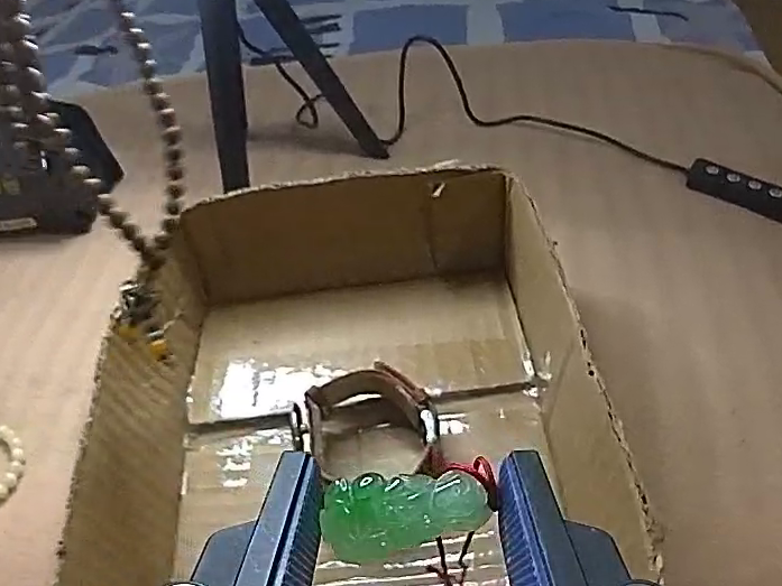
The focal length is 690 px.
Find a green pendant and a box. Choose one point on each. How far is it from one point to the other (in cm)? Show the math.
Green pendant: at (370, 517), depth: about 11.8 cm
Box: at (433, 273), depth: about 34.6 cm
Gap in the image plane: about 5.3 cm
Depth gap = 34.6 - 11.8 = 22.8 cm
Total distance = sqrt(gap in the image plane^2 + depth gap^2) = sqrt(5.3^2 + 22.8^2) = 23.4 cm
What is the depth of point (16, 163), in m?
0.389
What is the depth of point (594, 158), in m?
0.420
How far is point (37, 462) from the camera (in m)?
0.292
